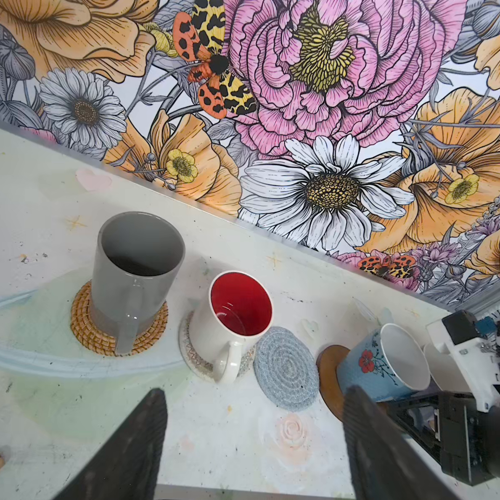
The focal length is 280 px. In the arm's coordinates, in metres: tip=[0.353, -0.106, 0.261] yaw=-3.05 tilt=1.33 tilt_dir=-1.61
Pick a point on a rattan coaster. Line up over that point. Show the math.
Rattan coaster: at (91, 337)
Where the gripper would land: below the picture
Error right in the picture ~ -0.075 m
Error up in the picture ~ 0.133 m
Picture right, in the arm's axes = (cos(yaw), sin(yaw)) = (cos(-3.05), sin(-3.05)) = (-0.996, -0.091)
Picture up, in the arm's axes = (-sin(yaw), cos(yaw)) = (0.091, -0.996)
Move = error right * picture right + error up * picture up = -0.075 * (-0.996, -0.091) + 0.133 * (0.091, -0.996) = (0.087, -0.126) m
Target = tip + move = (0.353, -0.106) + (0.087, -0.126) = (0.440, -0.232) m
Distance to move = sqrt(0.087**2 + (-0.126)**2) = 0.153 m
Lined up to begin with (within 0.02 m)? 0.153 >= 0.02, so no
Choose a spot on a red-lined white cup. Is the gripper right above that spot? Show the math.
Red-lined white cup: at (248, 316)
Where the gripper would land: below the picture
Error right in the picture ~ 0.098 m
Error up in the picture ~ 0.189 m
Picture right, in the arm's axes = (cos(yaw), sin(yaw)) = (cos(-3.05), sin(-3.05)) = (-0.996, -0.091)
Picture up, in the arm's axes = (-sin(yaw), cos(yaw)) = (0.091, -0.996)
Move = error right * picture right + error up * picture up = 0.098 * (-0.996, -0.091) + 0.189 * (0.091, -0.996) = (-0.080, -0.197) m
Target = tip + move = (0.353, -0.106) + (-0.080, -0.197) = (0.273, -0.303) m
Distance to move = sqrt((-0.080)**2 + (-0.197)**2) = 0.213 m
Lined up (within 0.02 m)? 0.213 >= 0.02, so no
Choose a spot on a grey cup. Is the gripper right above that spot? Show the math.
Grey cup: at (142, 247)
Where the gripper would land: below the picture
Error right in the picture ~ -0.058 m
Error up in the picture ~ 0.202 m
Picture right, in the arm's axes = (cos(yaw), sin(yaw)) = (cos(-3.05), sin(-3.05)) = (-0.996, -0.091)
Picture up, in the arm's axes = (-sin(yaw), cos(yaw)) = (0.091, -0.996)
Move = error right * picture right + error up * picture up = -0.058 * (-0.996, -0.091) + 0.202 * (0.091, -0.996) = (0.076, -0.196) m
Target = tip + move = (0.353, -0.106) + (0.076, -0.196) = (0.429, -0.302) m
Distance to move = sqrt(0.076**2 + (-0.196)**2) = 0.210 m
Lined up (within 0.02 m)? 0.210 >= 0.02, so no
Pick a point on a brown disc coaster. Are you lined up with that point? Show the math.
Brown disc coaster: at (330, 358)
Where the gripper would land: below the picture
Error right in the picture ~ 0.254 m
Error up in the picture ~ 0.181 m
Picture right, in the arm's axes = (cos(yaw), sin(yaw)) = (cos(-3.05), sin(-3.05)) = (-0.996, -0.091)
Picture up, in the arm's axes = (-sin(yaw), cos(yaw)) = (0.091, -0.996)
Move = error right * picture right + error up * picture up = 0.254 * (-0.996, -0.091) + 0.181 * (0.091, -0.996) = (-0.237, -0.203) m
Target = tip + move = (0.353, -0.106) + (-0.237, -0.203) = (0.116, -0.309) m
Distance to move = sqrt((-0.237)**2 + (-0.203)**2) = 0.312 m
Lined up (within 0.02 m)? 0.312 >= 0.02, so no
